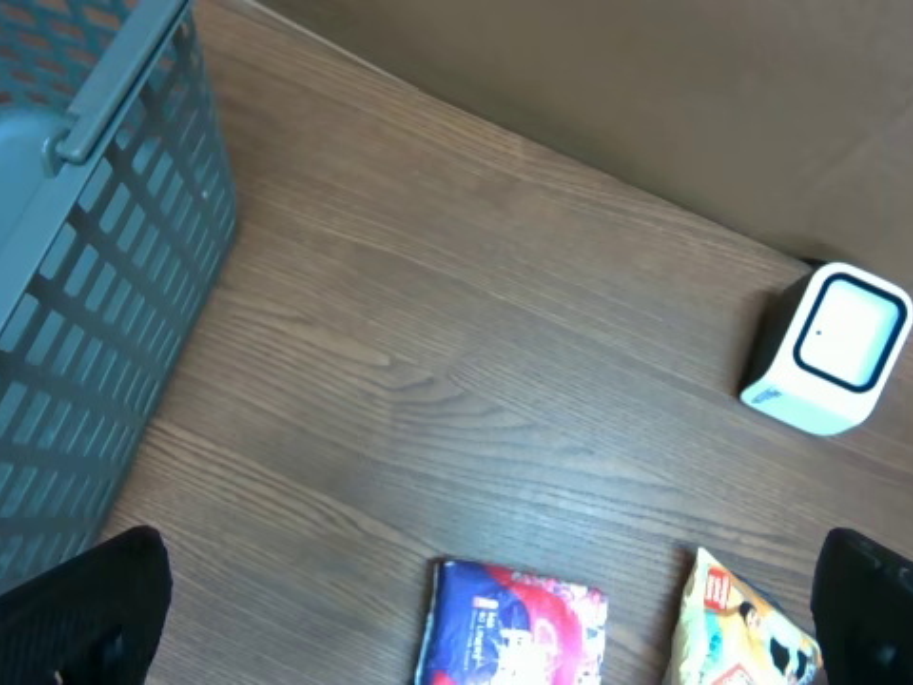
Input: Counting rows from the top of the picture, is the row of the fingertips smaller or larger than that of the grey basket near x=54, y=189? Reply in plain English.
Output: The row number is larger for the fingertips.
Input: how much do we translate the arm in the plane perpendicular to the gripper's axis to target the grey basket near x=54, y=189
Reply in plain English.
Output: Shift 17.6 cm to the left and 1.8 cm up.
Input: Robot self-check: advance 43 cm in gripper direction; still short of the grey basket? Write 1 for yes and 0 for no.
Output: 0
